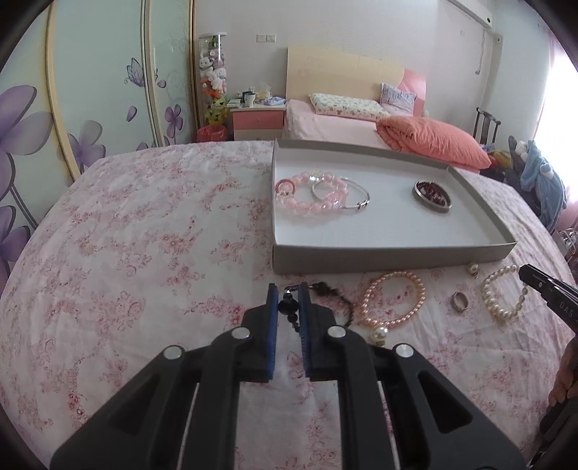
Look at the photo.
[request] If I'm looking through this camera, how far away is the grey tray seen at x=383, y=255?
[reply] about 166 mm
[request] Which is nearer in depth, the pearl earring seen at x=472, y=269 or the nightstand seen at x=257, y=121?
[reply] the pearl earring
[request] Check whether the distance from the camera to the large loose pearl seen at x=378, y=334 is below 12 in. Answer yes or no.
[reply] yes
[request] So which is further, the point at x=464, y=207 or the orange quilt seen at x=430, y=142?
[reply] the orange quilt seen at x=430, y=142
